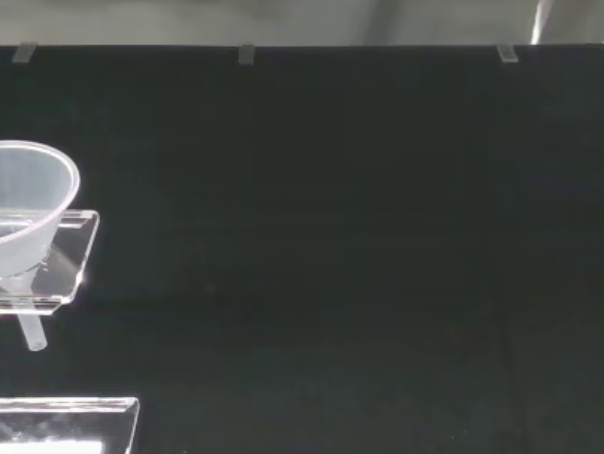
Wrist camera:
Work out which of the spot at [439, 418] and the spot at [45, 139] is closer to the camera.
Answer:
spot at [439, 418]
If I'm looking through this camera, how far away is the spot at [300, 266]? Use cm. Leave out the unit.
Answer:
75.2
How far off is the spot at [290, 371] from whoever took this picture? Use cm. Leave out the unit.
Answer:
66.2
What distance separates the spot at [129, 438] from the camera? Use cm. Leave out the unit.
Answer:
61.4
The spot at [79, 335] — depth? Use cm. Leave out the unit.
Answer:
69.3
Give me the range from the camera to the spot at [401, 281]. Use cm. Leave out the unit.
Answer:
73.8
